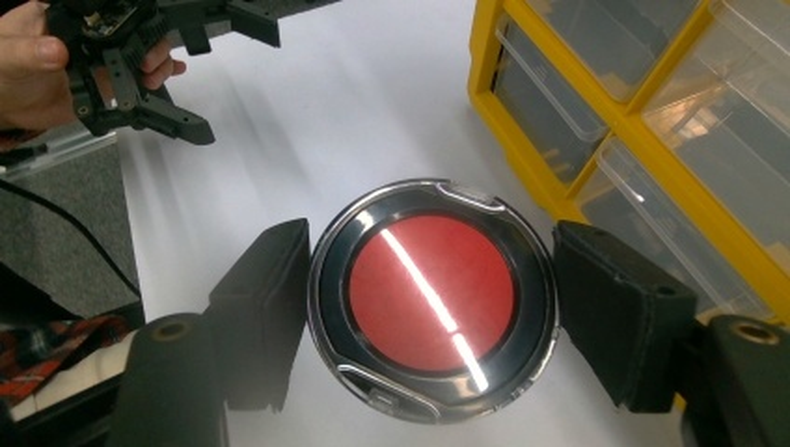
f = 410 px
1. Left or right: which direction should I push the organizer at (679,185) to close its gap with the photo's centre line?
left
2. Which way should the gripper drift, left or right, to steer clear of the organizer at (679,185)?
left
